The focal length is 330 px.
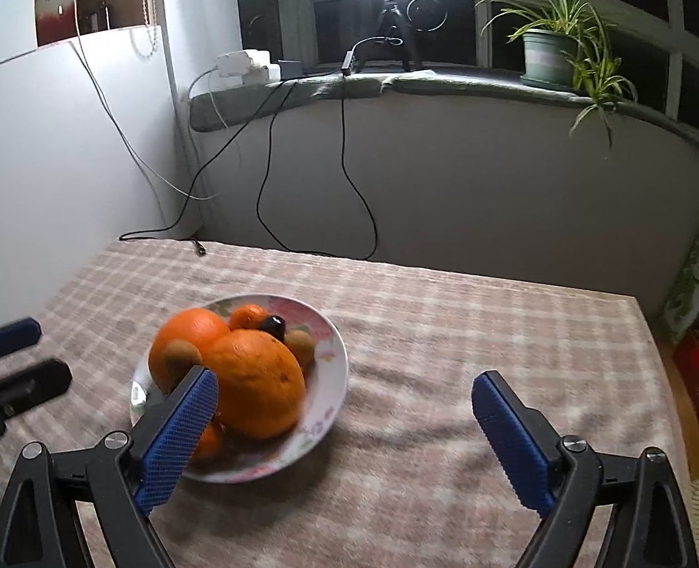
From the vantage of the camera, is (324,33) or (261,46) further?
(324,33)

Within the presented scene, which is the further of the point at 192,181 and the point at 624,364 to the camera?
the point at 192,181

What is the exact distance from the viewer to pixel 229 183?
673mm

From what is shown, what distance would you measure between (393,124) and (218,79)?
1.292 feet

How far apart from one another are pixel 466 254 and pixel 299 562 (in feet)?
1.96

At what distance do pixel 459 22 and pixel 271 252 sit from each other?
1.15m

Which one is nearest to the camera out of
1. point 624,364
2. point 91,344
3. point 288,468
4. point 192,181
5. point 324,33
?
point 288,468

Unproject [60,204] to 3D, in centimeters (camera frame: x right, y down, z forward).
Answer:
(-47.6, -12.9, 38.7)

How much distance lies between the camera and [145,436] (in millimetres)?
70

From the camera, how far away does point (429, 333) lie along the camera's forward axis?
29.6 centimetres

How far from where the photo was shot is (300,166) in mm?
612

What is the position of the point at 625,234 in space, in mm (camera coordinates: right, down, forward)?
(551, -96, 494)

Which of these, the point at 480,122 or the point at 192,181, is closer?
the point at 480,122

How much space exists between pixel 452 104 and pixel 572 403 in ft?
1.52

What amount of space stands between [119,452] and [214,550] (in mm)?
157

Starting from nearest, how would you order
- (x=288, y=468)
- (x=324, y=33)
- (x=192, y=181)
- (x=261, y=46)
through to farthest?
(x=288, y=468), (x=192, y=181), (x=261, y=46), (x=324, y=33)

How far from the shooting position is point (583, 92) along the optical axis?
40.2 cm

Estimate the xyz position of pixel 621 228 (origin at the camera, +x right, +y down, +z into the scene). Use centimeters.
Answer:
(53.3, -10.6, 49.0)

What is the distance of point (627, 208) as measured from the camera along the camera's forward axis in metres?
0.46

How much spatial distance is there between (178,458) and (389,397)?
190mm

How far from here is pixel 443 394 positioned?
0.24 m

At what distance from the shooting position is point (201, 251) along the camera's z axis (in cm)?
42.7

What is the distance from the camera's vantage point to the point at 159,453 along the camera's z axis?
0.222 ft
